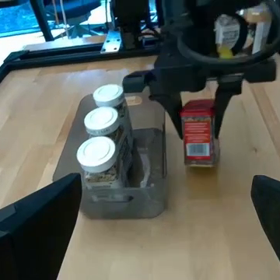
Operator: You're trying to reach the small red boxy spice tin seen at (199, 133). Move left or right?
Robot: right
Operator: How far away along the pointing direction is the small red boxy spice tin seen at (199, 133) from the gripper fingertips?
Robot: 0.218 metres
